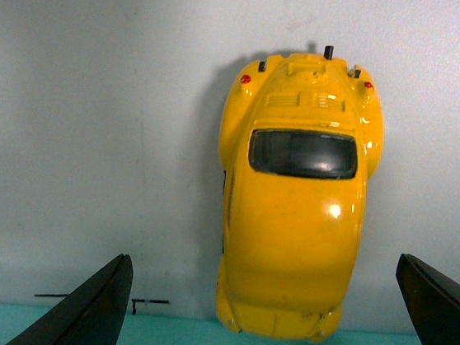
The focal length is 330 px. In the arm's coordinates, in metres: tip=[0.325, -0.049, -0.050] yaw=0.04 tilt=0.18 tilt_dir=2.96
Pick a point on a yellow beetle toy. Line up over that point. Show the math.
Yellow beetle toy: pixel (296, 224)
Spot straight below the gripper: (258, 256)
Gap right in the picture ≈ 0.009 m
Gap up in the picture ≈ 0.023 m
Picture right, in the arm's axes = (cos(yaw), sin(yaw)) = (cos(0.04), sin(0.04)) = (0.999, 0.040)
Picture up, in the arm's axes = (-sin(yaw), cos(yaw)) = (-0.040, 0.999)
Move = gap right · picture right + gap up · picture up = 0.009 · (0.999, 0.040) + 0.023 · (-0.040, 0.999) = (0.008, 0.023) m
Goal = tip + move = (0.325, -0.049) + (0.008, 0.023) = (0.333, -0.026) m
Length of the move = √(0.008² + 0.023²) = 0.024 m
Lined up to begin with (within 0.02 m)? 0.024 ≥ 0.02, so no
